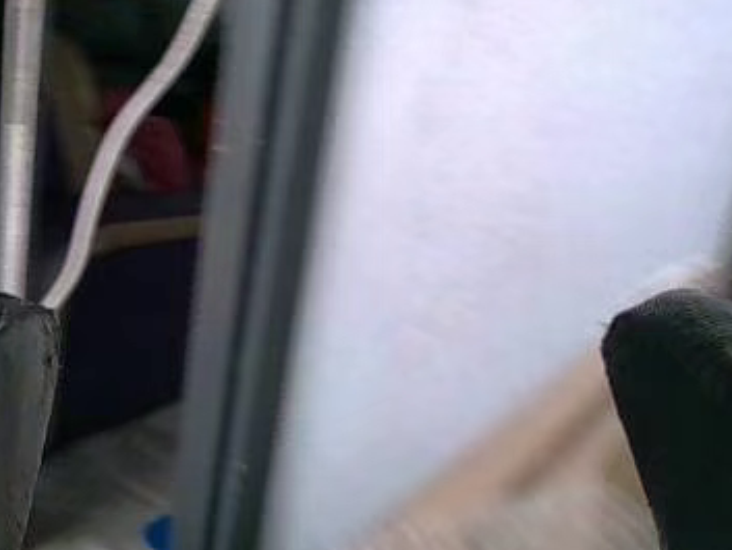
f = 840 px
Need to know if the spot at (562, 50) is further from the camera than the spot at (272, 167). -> no
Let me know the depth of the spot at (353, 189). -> Maybe 73.9 centimetres.
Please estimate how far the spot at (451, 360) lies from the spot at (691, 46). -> Around 29.7 centimetres.
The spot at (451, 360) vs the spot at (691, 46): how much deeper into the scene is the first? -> Close to 14.7 centimetres.
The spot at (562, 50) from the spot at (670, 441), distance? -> It comes to 56.5 centimetres.
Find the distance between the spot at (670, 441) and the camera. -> The spot at (670, 441) sits about 9.4 centimetres away.
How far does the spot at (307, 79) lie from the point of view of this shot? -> It's 69.2 centimetres away.
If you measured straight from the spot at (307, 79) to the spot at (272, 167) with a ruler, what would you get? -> That's roughly 8.1 centimetres.
